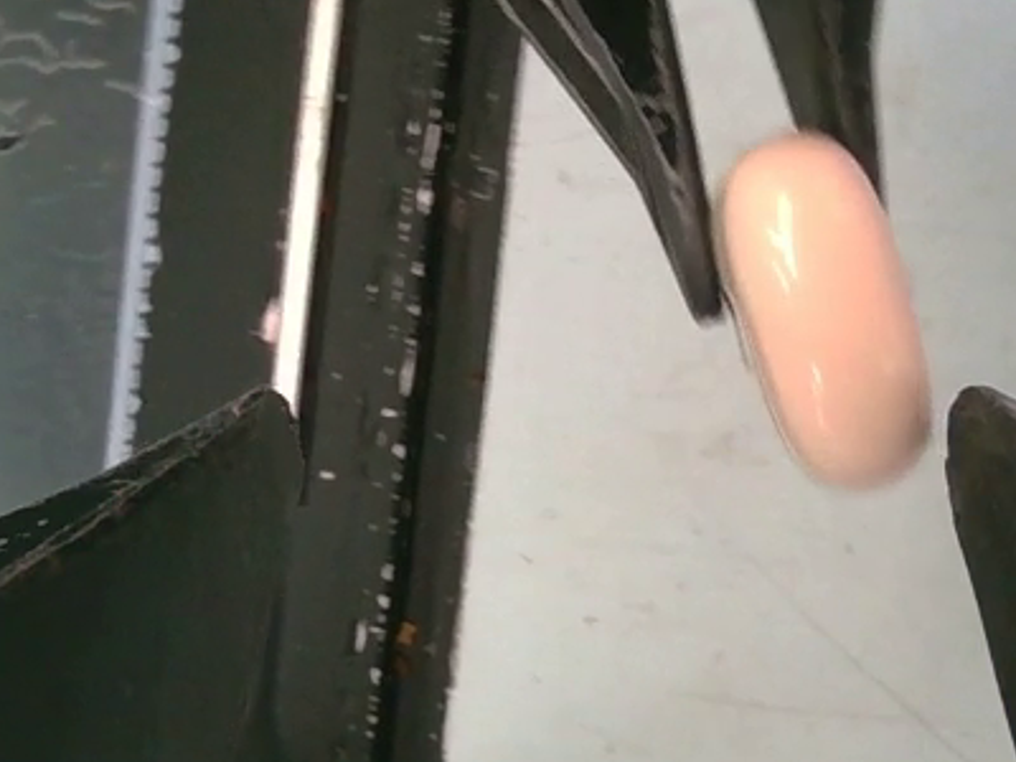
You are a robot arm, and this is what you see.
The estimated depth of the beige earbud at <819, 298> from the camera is 153mm.
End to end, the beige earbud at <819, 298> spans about 52mm.
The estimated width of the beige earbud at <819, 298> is 25mm.
